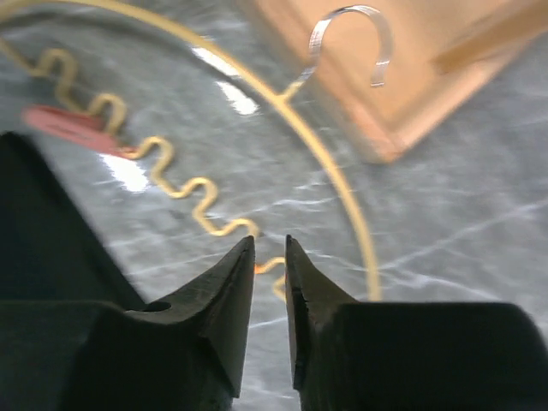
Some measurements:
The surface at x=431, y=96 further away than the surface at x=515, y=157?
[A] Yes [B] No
[B] No
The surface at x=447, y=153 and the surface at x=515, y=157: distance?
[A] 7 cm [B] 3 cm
[A] 7 cm
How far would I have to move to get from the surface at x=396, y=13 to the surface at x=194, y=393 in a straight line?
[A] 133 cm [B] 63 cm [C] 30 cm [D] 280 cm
[C] 30 cm
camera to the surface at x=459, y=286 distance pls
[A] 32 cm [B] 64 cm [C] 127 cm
[A] 32 cm
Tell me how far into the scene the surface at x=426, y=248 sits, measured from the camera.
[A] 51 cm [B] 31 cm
[B] 31 cm
